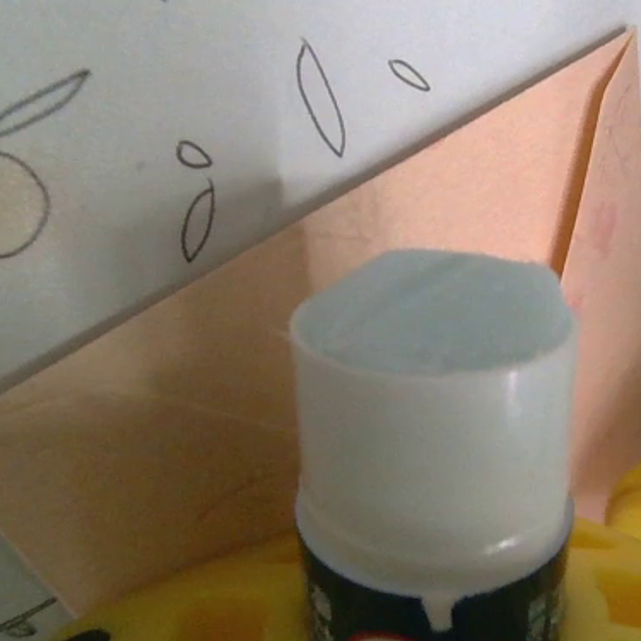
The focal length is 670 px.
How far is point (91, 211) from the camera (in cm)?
6.1
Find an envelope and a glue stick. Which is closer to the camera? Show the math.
Envelope: at (137, 460), depth: about 7.0 cm
Glue stick: at (435, 356), depth: about 4.7 cm
Compare the depths: 4.7 < 7.0
Answer: glue stick
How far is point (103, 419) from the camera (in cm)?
6.6
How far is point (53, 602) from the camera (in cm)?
6.8
